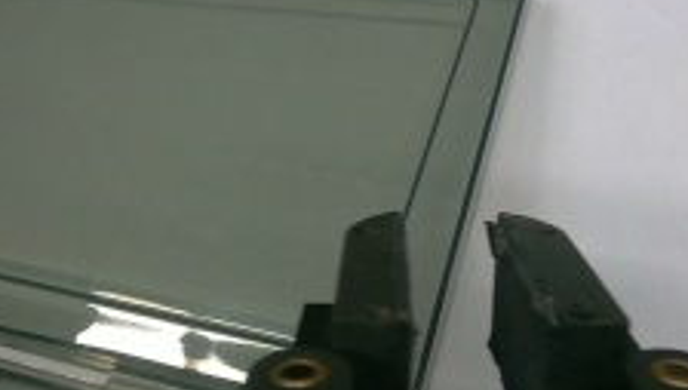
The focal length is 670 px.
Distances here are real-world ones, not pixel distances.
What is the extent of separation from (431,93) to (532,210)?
41mm

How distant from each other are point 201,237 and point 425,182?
0.174 ft

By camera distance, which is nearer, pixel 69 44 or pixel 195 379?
pixel 195 379

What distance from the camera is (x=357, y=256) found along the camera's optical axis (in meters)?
0.090

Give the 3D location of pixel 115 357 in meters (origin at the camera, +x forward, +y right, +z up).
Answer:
(0.125, -0.042, -0.030)

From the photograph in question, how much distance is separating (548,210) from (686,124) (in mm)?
41

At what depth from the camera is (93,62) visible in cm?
20.1

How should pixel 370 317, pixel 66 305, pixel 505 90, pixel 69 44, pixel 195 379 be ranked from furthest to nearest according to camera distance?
1. pixel 69 44
2. pixel 505 90
3. pixel 66 305
4. pixel 195 379
5. pixel 370 317

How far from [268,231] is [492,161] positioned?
0.182ft

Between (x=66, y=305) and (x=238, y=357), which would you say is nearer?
(x=238, y=357)

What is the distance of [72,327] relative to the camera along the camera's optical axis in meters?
0.137

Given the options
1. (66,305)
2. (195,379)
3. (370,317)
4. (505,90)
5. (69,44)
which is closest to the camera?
(370,317)

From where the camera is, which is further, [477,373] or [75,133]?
[75,133]

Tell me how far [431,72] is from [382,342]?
0.116 meters

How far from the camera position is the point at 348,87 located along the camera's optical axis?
6.99 inches

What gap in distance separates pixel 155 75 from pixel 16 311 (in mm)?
78

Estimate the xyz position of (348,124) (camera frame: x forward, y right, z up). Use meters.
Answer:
(0.170, 0.001, 0.018)

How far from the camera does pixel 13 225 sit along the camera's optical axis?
0.560ft

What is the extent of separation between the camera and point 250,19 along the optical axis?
0.199 meters

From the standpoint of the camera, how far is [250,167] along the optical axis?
168 mm

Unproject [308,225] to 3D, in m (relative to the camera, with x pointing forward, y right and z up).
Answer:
(0.152, -0.008, -0.007)

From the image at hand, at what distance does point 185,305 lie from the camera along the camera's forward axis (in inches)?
5.47

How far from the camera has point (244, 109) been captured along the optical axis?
18.0 cm
